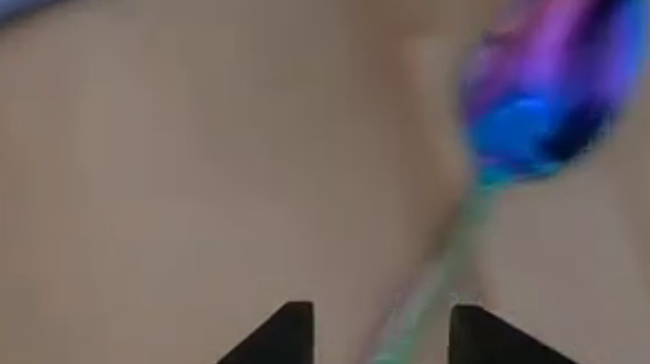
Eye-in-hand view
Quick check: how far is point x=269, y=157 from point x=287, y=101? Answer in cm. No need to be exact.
2cm
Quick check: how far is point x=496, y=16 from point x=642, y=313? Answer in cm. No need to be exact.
10cm
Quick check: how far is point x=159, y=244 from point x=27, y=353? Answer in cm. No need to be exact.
4cm
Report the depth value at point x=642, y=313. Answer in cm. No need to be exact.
20cm
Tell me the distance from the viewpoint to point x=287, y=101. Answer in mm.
208mm
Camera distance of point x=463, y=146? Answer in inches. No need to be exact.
8in
